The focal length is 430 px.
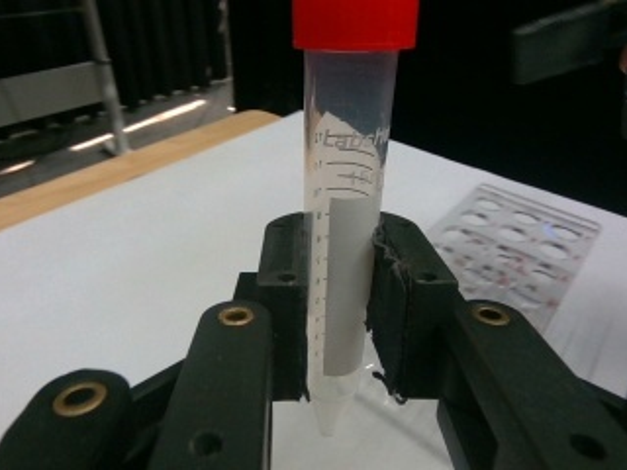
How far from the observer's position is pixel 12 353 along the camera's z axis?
0.842ft

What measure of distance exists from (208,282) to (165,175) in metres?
0.179

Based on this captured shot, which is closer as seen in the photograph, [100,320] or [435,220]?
[100,320]

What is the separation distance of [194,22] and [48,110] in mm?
1040

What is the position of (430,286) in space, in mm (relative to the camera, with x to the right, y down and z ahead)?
(18, 8, 67)

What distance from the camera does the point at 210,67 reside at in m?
2.458

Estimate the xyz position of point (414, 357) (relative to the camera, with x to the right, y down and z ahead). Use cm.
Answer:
(1.7, 2.0, 7.1)

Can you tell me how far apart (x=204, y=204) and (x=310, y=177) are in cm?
34.1

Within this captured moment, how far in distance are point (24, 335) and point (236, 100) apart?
54.68 inches

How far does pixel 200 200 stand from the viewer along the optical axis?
0.407m

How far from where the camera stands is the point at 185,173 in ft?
1.480

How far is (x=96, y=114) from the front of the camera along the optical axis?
209.2 cm

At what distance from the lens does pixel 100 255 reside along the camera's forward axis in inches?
13.20

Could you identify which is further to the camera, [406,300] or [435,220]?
[435,220]

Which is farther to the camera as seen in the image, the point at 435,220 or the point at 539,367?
the point at 435,220

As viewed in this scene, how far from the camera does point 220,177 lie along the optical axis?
1.464ft

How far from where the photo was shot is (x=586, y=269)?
13.75 inches
